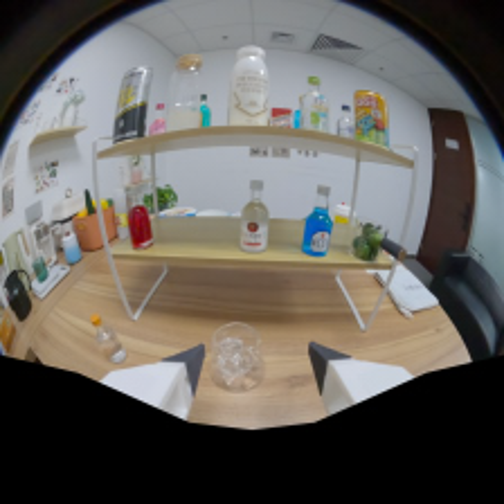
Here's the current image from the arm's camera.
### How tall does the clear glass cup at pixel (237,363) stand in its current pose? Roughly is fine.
0.07 m.

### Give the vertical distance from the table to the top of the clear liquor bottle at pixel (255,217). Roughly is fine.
0.25 m.

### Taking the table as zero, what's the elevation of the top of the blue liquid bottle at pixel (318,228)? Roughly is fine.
0.25 m.

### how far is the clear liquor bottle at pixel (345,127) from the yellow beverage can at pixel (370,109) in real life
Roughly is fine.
0.11 m.

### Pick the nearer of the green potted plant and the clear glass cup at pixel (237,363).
The clear glass cup.

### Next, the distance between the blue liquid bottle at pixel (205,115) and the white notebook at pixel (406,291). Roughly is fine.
0.63 m.

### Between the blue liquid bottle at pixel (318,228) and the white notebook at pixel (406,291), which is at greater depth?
The white notebook.

